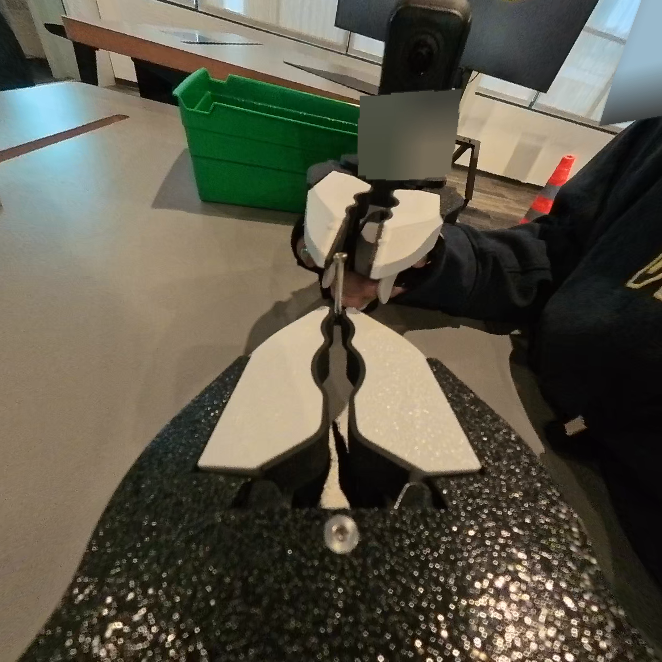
Which would the camera see as farther away: point <445, 77> or point <561, 110>?
Options: point <561, 110> | point <445, 77>
-> point <561, 110>
What is the depth value of point <455, 245>?
Options: 55.3 cm | 117.9 cm | 25.9 cm
-> 25.9 cm
Tell me if point <76, 544> is farther away than point <468, 323>.
Options: No | Yes
-> No
Depth to point <125, 75>, please.
Options: 164.2 cm | 85.7 cm | 314.7 cm
-> 314.7 cm
What depth would a depth sensor at the camera report for point <31, 17>?
Options: 764.0 cm | 269.7 cm | 160.3 cm | 453.9 cm
-> 269.7 cm
